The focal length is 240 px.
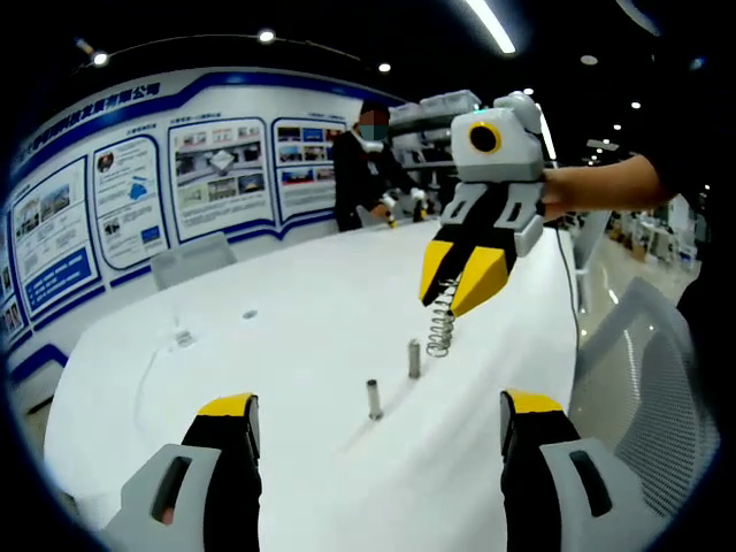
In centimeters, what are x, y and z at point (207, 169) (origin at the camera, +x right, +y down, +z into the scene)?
(-142.9, -95.4, 155.3)

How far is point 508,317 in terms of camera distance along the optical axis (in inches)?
16.36

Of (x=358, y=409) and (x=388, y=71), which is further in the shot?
(x=388, y=71)

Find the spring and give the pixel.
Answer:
(439, 328)

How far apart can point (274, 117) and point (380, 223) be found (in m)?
1.62

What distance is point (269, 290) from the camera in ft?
2.10

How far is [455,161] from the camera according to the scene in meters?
0.19

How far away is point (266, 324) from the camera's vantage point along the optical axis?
1.514 ft

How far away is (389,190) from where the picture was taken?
1.59m

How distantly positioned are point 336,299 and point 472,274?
445mm

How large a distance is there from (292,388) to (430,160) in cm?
249.5

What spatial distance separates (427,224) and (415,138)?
2.62 m

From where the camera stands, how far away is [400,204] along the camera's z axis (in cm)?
164.7

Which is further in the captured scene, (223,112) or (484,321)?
(223,112)

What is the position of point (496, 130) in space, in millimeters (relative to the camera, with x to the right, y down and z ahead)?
(92, -115, 143)

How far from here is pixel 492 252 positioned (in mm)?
137

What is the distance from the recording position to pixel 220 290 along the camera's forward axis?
2.203ft

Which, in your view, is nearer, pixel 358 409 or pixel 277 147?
pixel 358 409
